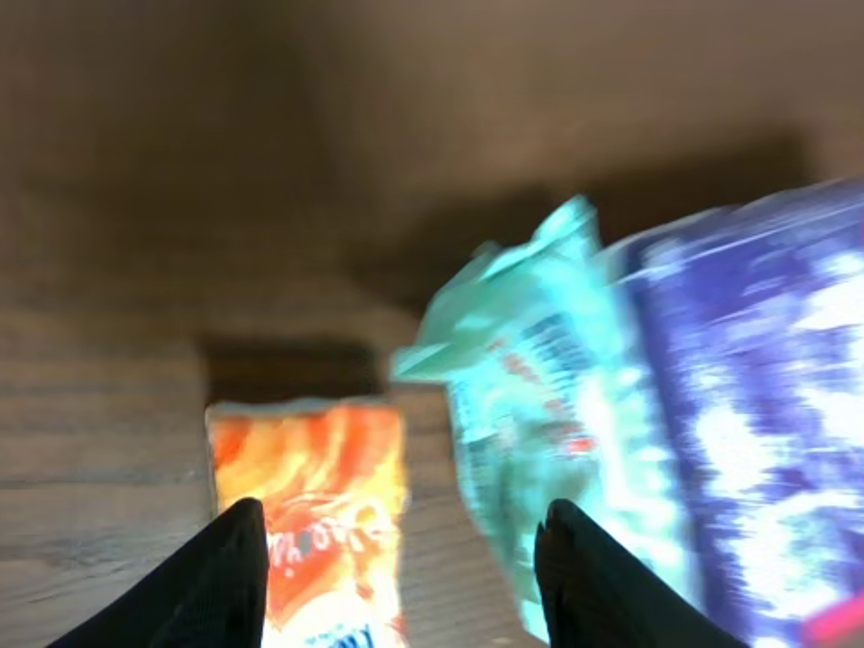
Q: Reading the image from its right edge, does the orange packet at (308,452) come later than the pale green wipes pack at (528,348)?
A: Yes.
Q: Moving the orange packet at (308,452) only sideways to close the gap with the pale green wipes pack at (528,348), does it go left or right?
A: Right.
